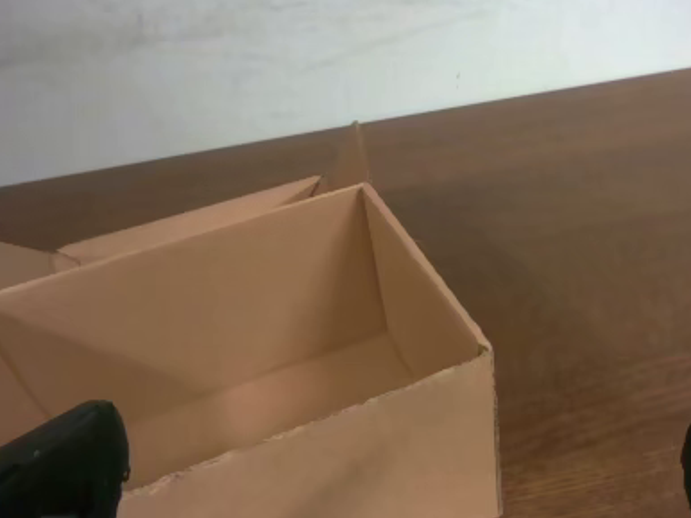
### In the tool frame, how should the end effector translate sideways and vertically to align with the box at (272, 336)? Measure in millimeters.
left 78 millimeters, down 124 millimeters

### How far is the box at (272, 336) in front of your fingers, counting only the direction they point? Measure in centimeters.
18.7 centimeters

